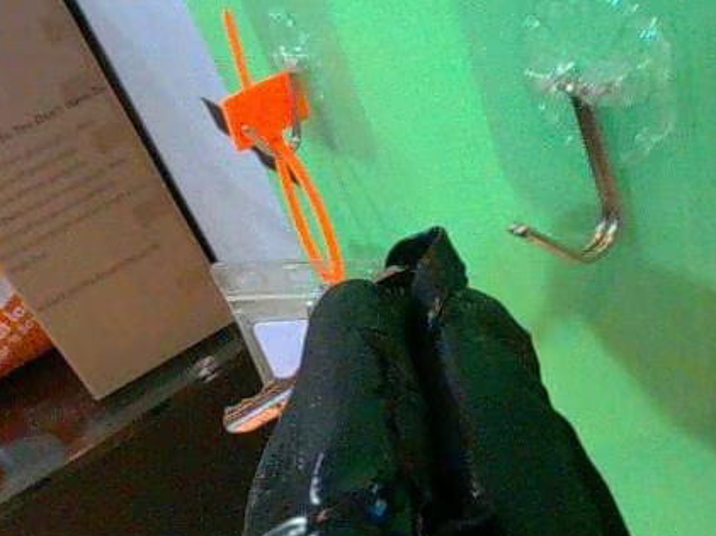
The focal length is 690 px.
Query: Estimate the camera's range to the spot at pixel (176, 261). Reply in plain English.
Result: It's roughly 628mm from the lens.
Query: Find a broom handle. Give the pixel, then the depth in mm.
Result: This image doesn't seem to have a broom handle in it.
Query: Depth reading at the spot at pixel (488, 351)? Reply in plain English.
Result: 77mm from the camera.
Query: Locate the bare hook and estimate the distance from the camera (mm).
Result: (602, 191), 99mm
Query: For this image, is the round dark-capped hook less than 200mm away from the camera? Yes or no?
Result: I'd need a view that shows the round dark-capped hook, and this one doesn't.
